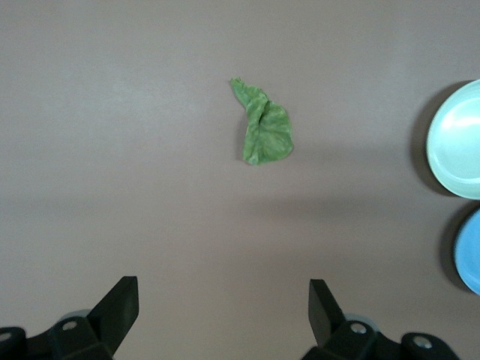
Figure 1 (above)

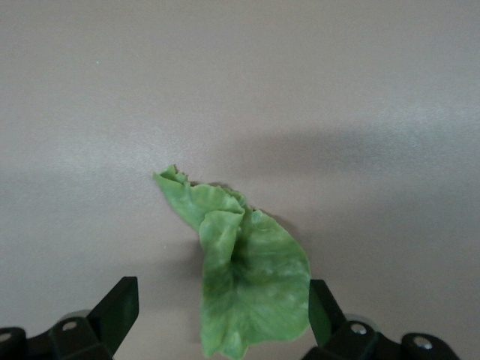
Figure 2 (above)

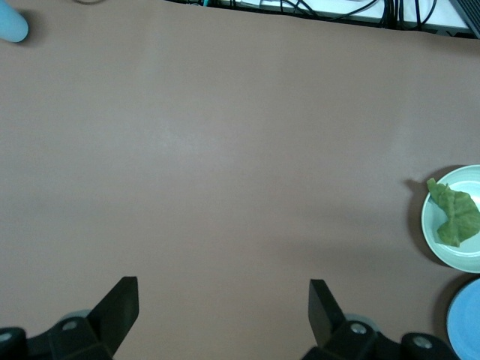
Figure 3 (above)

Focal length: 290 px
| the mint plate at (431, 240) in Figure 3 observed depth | 54.4 cm. |
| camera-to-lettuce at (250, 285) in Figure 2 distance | 20.4 cm. |
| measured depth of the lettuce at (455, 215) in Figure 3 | 53.3 cm. |
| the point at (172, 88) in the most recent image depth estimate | 58.1 cm. |
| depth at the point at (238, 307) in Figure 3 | 58.2 cm. |
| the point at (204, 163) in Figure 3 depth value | 58.0 cm. |
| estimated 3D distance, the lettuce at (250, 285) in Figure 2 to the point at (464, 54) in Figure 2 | 22.1 cm. |
